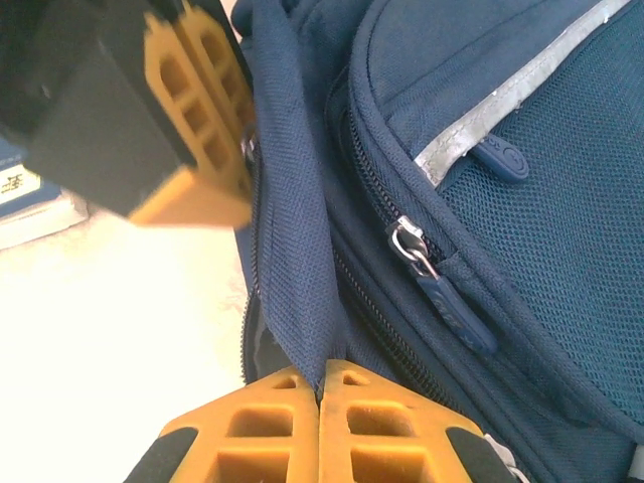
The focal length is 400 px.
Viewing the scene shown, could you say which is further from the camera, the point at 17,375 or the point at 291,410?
the point at 17,375

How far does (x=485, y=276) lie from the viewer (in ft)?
0.34

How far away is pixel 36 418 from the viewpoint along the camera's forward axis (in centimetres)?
20.7

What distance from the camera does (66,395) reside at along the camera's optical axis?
21.1cm

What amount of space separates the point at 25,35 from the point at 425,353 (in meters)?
0.13

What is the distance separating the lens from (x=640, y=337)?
114 millimetres

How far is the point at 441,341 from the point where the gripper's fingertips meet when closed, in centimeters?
3.8

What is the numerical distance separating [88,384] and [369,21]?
8.76 inches

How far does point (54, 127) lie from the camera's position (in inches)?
4.28

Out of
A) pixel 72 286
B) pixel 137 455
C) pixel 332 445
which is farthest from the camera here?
pixel 72 286

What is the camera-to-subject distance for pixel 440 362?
0.11m

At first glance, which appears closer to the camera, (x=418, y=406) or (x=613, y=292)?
(x=418, y=406)

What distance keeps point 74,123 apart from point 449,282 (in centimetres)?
11.0

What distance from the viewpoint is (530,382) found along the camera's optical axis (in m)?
0.11

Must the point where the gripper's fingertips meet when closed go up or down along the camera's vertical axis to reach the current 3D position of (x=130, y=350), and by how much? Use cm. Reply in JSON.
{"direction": "down", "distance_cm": 2.8}

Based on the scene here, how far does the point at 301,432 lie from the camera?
6.3 cm

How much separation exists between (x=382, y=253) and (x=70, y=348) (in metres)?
0.20

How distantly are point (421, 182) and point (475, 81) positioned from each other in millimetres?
44

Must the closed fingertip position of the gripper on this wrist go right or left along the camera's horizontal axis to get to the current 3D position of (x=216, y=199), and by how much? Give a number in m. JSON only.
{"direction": "left", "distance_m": 0.033}

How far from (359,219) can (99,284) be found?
189mm

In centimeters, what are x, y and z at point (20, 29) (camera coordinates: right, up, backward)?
(-7.0, 4.9, -9.2)

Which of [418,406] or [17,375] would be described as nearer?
[418,406]

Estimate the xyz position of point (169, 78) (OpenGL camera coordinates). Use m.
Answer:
(-0.042, 0.044, -0.109)

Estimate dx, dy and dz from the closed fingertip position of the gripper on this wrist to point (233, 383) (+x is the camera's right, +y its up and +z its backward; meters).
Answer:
(-0.046, -0.043, -0.117)

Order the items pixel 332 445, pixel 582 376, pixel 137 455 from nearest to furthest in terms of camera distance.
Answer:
pixel 332 445
pixel 582 376
pixel 137 455

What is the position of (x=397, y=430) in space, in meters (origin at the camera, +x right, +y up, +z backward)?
(0.014, -0.035, -0.072)

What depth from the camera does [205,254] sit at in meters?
0.24
